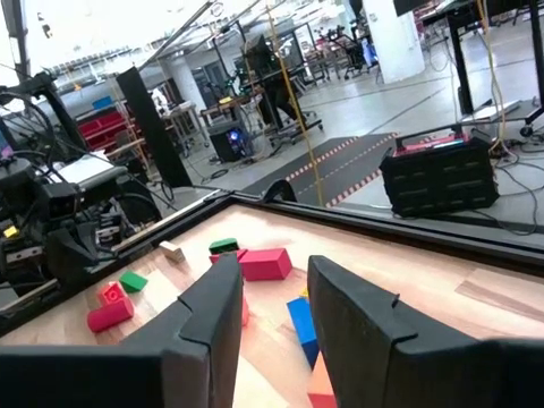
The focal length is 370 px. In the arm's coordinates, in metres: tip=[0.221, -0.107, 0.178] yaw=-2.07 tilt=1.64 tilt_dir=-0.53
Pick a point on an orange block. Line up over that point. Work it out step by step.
Orange block: pixel (321, 387)
Going straight down, the gripper lands: below the picture
Gap right in the picture ≈ -0.013 m
Gap up in the picture ≈ 0.116 m
Picture right, in the arm's axes = (cos(yaw), sin(yaw)) = (cos(-2.07), sin(-2.07)) = (-0.479, -0.878)
Picture up, in the arm's axes = (-sin(yaw), cos(yaw)) = (0.878, -0.479)
Move = gap right * picture right + gap up * picture up = -0.013 * (-0.479, -0.878) + 0.116 * (0.878, -0.479) = (0.108, -0.044) m
New position = tip + move = (0.221, -0.107) + (0.108, -0.044) = (0.329, -0.151) m
Length of the move = sqrt(0.108^2 + (-0.044)^2) = 0.117 m
Already lined up (within 0.02 m)? 0.117 >= 0.02, so no
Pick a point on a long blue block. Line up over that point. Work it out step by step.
Long blue block: pixel (298, 306)
Going straight down, the gripper lands: below the picture
Gap right in the picture ≈ -0.013 m
Gap up in the picture ≈ 0.213 m
Picture right, in the arm's axes = (cos(yaw), sin(yaw)) = (cos(-2.07), sin(-2.07)) = (-0.479, -0.878)
Picture up, in the arm's axes = (-sin(yaw), cos(yaw)) = (0.878, -0.479)
Move = gap right * picture right + gap up * picture up = -0.013 * (-0.479, -0.878) + 0.213 * (0.878, -0.479) = (0.193, -0.091) m
New position = tip + move = (0.221, -0.107) + (0.193, -0.091) = (0.414, -0.198) m
Length of the move = sqrt(0.193^2 + (-0.091)^2) = 0.213 m
Already lined up (within 0.02 m)? 0.213 >= 0.02, so no
